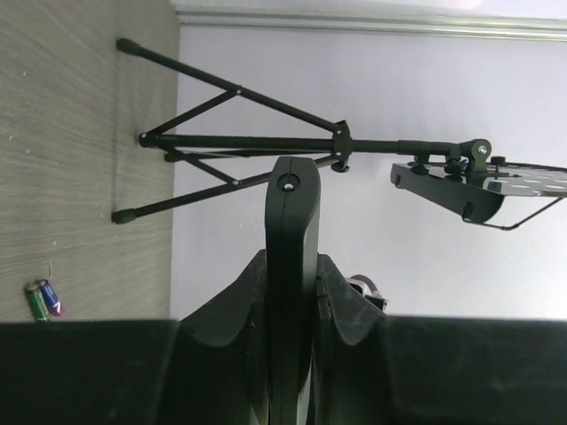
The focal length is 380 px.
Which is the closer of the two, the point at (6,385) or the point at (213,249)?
point at (6,385)
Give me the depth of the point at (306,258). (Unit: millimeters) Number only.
93
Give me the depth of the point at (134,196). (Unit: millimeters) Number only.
562
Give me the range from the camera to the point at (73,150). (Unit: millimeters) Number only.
397
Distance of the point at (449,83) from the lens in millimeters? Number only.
793
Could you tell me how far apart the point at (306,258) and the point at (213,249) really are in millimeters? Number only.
695
